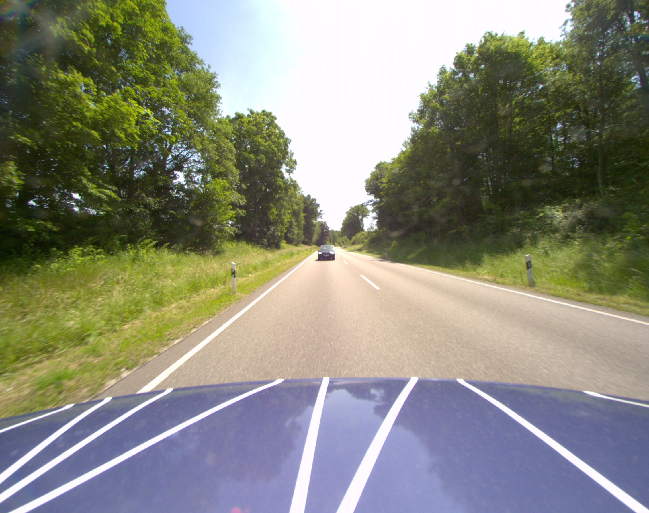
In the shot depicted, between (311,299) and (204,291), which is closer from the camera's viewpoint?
(311,299)

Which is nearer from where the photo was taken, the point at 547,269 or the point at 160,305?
the point at 160,305

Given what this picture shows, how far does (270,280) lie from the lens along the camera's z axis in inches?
497

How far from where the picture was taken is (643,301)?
632 centimetres

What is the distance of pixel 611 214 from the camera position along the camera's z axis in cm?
1446

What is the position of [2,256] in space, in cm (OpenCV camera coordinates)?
(-985, 0, 808)

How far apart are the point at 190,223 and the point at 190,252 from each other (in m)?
2.40

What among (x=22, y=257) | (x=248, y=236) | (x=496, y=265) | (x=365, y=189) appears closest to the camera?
(x=22, y=257)

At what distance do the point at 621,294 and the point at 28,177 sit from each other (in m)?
17.7

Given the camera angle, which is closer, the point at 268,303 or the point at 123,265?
the point at 268,303

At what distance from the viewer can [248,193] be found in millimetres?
32490

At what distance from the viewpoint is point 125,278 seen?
839cm

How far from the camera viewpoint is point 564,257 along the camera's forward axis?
11.7 m

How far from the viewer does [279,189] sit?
3459 centimetres

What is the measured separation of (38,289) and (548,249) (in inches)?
769

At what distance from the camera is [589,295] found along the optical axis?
770 cm

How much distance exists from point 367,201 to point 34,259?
208 feet

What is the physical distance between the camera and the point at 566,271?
10695 millimetres

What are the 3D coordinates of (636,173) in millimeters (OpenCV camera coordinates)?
(22785, -6043, 18643)

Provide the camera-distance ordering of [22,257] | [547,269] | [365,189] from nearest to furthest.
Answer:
[22,257] < [547,269] < [365,189]

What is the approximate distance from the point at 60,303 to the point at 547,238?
21.2 meters

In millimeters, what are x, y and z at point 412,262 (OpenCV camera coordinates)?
(7074, 486, 20883)

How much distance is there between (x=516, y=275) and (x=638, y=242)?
4522 mm
